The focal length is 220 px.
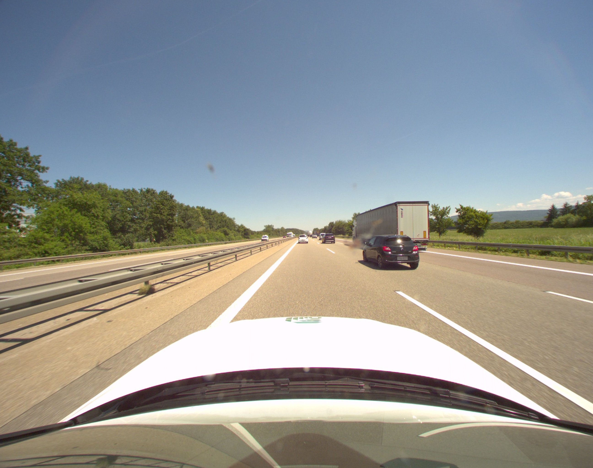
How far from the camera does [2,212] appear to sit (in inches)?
1202

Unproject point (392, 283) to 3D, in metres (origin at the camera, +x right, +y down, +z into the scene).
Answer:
(2.79, 1.50, 6.71)

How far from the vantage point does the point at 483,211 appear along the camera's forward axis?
25612mm

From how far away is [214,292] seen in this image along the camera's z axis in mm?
5952

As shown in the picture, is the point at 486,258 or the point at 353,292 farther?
the point at 486,258

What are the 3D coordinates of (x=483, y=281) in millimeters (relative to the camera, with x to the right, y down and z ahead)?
(5575, 1479, 6764)

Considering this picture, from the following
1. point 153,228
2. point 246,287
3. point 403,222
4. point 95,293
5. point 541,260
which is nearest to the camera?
point 95,293

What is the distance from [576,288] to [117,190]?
60.6m

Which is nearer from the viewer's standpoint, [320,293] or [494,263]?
[320,293]

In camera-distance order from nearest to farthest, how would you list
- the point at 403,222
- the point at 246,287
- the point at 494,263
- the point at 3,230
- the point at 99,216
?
the point at 246,287 → the point at 494,263 → the point at 403,222 → the point at 3,230 → the point at 99,216

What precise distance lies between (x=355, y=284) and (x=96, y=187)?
173ft

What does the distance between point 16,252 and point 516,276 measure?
3554 cm

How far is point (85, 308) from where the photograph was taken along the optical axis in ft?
16.0

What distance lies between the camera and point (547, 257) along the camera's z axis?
12085mm

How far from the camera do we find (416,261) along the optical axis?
8.17 m

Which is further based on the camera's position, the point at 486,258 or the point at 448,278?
the point at 486,258

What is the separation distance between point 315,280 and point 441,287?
359cm

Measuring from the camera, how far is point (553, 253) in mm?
13679

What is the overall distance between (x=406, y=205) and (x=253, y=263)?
11.4 metres

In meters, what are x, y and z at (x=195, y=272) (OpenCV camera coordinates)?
(-4.48, 1.69, 9.41)

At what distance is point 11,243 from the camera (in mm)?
21177

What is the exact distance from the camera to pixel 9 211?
3091cm

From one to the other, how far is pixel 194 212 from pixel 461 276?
84932 mm
